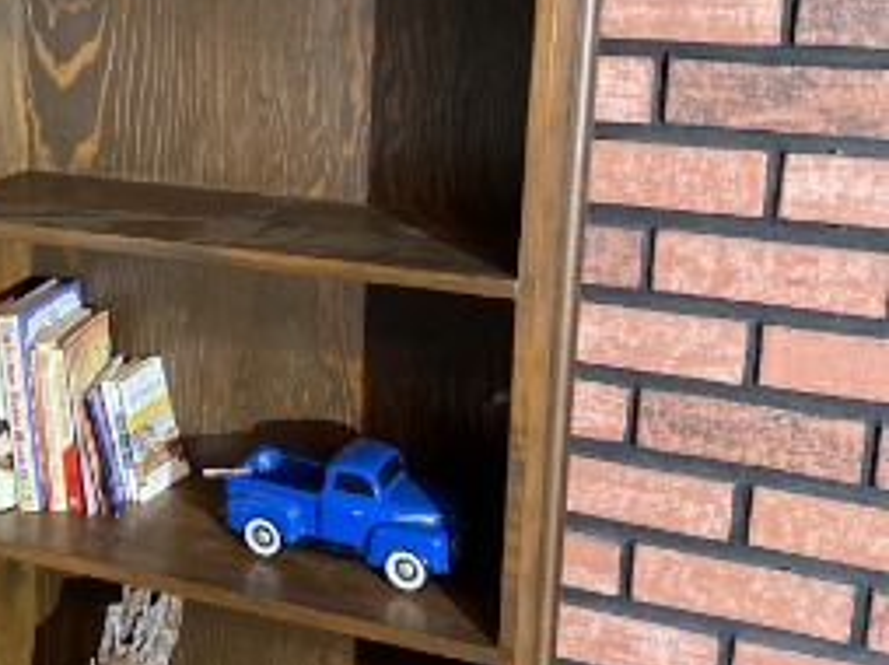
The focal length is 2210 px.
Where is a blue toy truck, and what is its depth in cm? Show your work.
Location: (344, 509)
Edges: (211, 474), (456, 533)
Apparent size = √((456 − 211)² + (533 − 474)²) = 252 px
True size ≈ 25.1 cm
Depth = focal length × true size / apparent size = 2210 × 25.1 / 252 = 220.1 cm
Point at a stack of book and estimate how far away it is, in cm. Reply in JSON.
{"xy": [61, 407], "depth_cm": 231.1}
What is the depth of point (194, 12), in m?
2.29
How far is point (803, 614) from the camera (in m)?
2.13
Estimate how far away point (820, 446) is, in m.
2.09
